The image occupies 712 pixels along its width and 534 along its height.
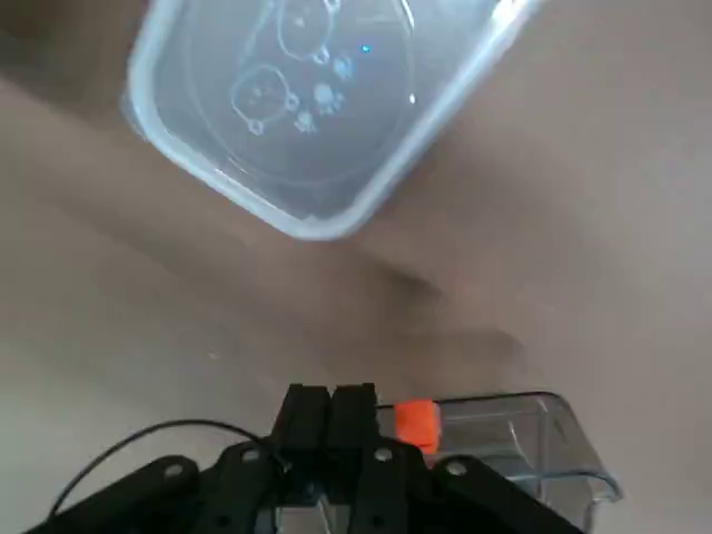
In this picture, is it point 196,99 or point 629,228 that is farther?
point 629,228

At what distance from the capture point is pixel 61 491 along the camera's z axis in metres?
0.318

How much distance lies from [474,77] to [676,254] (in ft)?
0.430

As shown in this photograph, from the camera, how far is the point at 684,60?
16.4 cm

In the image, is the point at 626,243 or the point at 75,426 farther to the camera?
the point at 75,426

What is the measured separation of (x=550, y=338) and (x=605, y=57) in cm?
13.7

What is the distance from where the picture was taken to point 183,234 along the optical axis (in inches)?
8.23

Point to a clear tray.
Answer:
[523, 429]

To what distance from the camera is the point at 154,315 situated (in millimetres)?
234

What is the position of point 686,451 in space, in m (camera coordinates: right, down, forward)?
(0.207, 0.114, 0.270)

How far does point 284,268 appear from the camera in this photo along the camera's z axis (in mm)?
217

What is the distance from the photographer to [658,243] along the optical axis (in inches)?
7.92

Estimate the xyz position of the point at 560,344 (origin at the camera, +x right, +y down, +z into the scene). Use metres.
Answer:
(0.109, 0.040, 0.233)

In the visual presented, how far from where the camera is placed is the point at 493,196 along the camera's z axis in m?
0.193

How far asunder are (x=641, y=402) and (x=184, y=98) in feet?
0.954

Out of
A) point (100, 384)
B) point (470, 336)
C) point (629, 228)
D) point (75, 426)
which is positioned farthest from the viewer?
point (75, 426)

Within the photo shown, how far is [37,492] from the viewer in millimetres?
318

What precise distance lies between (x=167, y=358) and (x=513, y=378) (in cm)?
20.1
